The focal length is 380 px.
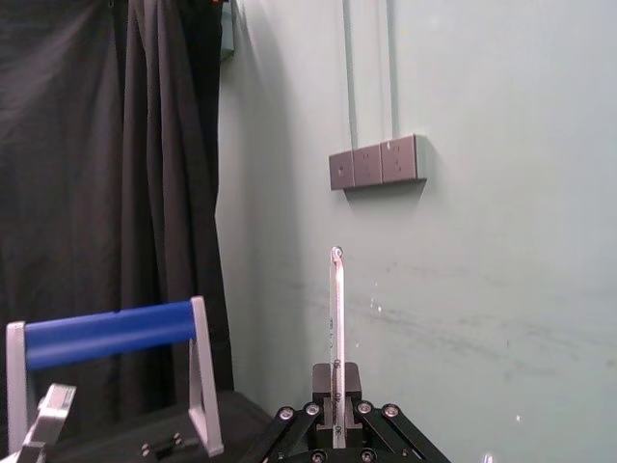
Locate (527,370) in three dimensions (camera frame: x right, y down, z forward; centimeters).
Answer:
(36.2, 22.4, 63.3)

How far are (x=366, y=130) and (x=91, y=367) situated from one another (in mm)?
1056

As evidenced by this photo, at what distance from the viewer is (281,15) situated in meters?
1.121

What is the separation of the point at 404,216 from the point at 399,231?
0.120 ft

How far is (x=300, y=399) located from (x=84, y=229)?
34.50 inches

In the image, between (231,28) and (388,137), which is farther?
(231,28)

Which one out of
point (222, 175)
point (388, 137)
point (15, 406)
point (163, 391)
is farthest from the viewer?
point (222, 175)

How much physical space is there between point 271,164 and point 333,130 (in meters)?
0.322

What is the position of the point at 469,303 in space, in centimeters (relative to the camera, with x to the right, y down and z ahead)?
(29.6, 12.3, 71.1)

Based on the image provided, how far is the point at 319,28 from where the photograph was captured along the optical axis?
983 mm

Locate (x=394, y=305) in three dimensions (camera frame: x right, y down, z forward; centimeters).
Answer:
(18.7, 15.3, 86.2)

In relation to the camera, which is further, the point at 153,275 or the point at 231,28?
the point at 231,28

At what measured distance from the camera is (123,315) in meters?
0.654

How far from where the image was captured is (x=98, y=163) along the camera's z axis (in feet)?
3.901

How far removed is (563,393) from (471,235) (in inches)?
11.34

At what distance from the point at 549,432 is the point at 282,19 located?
3.882 ft

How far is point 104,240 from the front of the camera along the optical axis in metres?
1.177

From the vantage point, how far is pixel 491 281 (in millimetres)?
674

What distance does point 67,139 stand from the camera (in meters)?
1.187

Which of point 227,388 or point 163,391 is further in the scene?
point 163,391

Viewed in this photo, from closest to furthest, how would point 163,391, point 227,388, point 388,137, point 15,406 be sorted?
point 15,406, point 388,137, point 227,388, point 163,391

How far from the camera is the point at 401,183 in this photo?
820 millimetres

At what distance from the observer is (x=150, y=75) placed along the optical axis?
107.7cm
